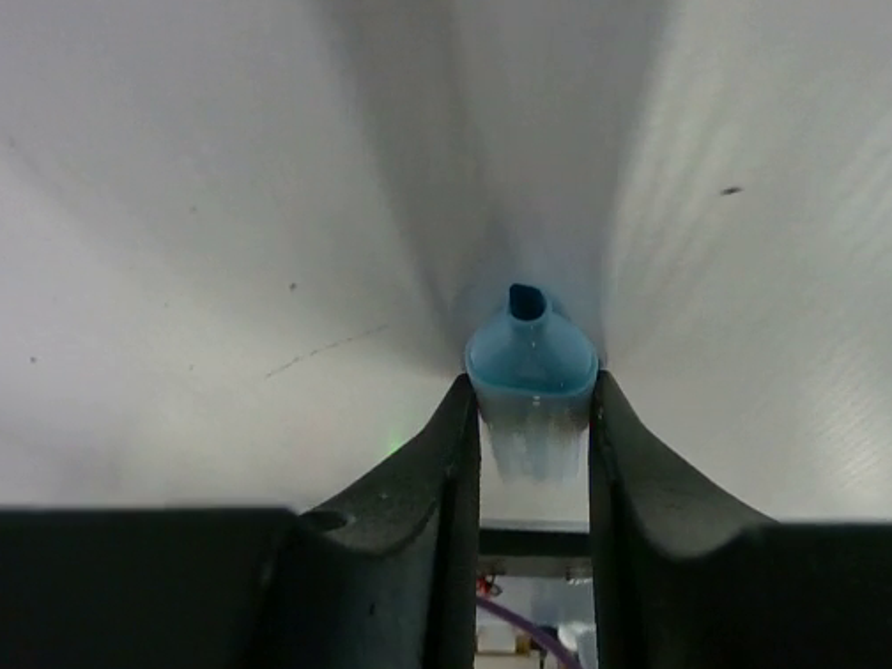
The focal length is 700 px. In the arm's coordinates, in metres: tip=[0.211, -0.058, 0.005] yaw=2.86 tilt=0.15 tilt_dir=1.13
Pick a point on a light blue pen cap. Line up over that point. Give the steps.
Light blue pen cap: at (530, 354)
Going straight down, the gripper lands at: (535, 385)
Gap right in the picture ~ 0.000 m
Gap up in the picture ~ 0.023 m
Picture right, in the arm's axes = (cos(yaw), sin(yaw)) = (cos(2.86), sin(2.86)) = (-0.961, 0.278)
Picture up, in the arm's axes = (-sin(yaw), cos(yaw)) = (-0.278, -0.961)
Move = gap right * picture right + gap up * picture up = 0.000 * (-0.961, 0.278) + 0.023 * (-0.278, -0.961) = (-0.006, -0.022) m
Goal = tip + move = (0.211, -0.058) + (-0.006, -0.022) = (0.205, -0.080) m
Distance to move = sqrt((-0.006)**2 + (-0.022)**2) = 0.023 m
Lined up before the move (within 0.02 m)? 0.023 >= 0.02, so no
